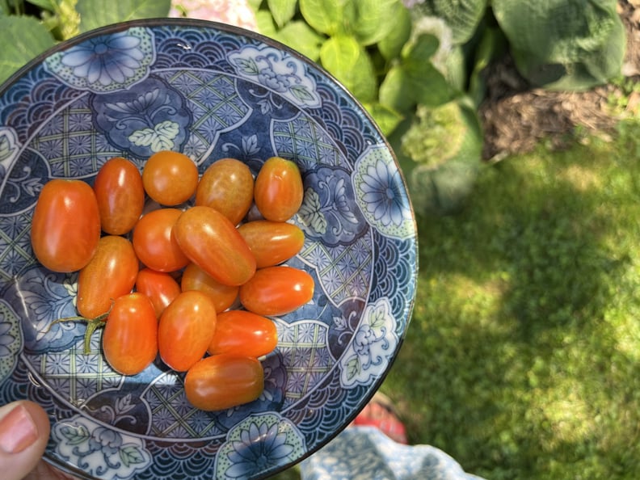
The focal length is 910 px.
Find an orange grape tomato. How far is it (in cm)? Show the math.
Location: (65, 225)
Endpoints: (61, 271), (69, 180)
Size in pixels = √((69 - 61)² + (271 - 180)²) = 91 px
Physical size ≈ 3.2 cm
Distance from the camera = focal length · physical size / size in pixels = 910 · 3.2 / 91 = 32.0 cm
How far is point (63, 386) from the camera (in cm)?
32.6
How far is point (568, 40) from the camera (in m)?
0.434
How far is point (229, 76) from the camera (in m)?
0.317
